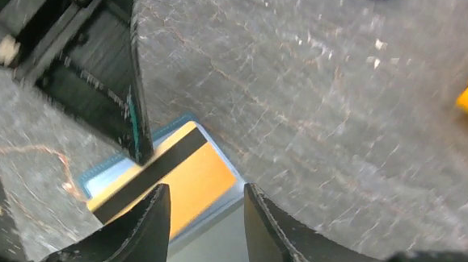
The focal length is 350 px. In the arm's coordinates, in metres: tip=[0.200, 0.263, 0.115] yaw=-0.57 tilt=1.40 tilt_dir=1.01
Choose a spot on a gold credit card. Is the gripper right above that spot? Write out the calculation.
Gold credit card: pixel (187, 165)
Spot straight below the gripper: (211, 246)
Offset right in the image ≈ -0.015 m
Offset up in the image ≈ 0.042 m
Image right, in the arm's axes = (cos(yaw), sin(yaw)) = (cos(-0.57), sin(-0.57)) = (0.842, -0.540)
Image up, in the arm's axes = (-sin(yaw), cos(yaw)) = (0.540, 0.842)
Move = offset right * image right + offset up * image up = -0.015 * (0.842, -0.540) + 0.042 * (0.540, 0.842) = (0.010, 0.043) m
Target = tip + move = (0.200, 0.263) + (0.010, 0.043) = (0.210, 0.306) m
Length of the move = sqrt(0.010^2 + 0.043^2) = 0.044 m
Lined up (within 0.02 m)? 0.044 >= 0.02, so no
